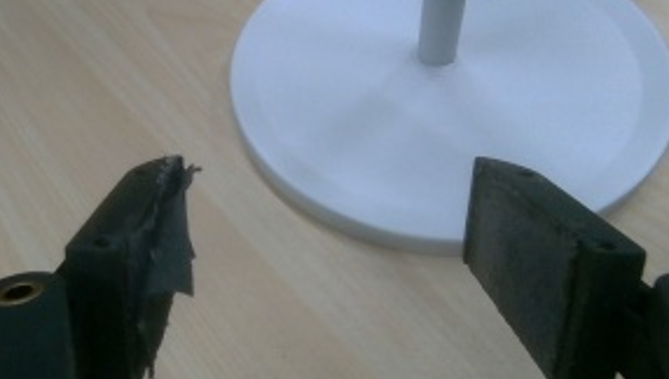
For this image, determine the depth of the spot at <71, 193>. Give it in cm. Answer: 23.2 cm
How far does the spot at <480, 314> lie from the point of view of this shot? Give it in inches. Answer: 7.8 in
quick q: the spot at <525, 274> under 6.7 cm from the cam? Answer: nope
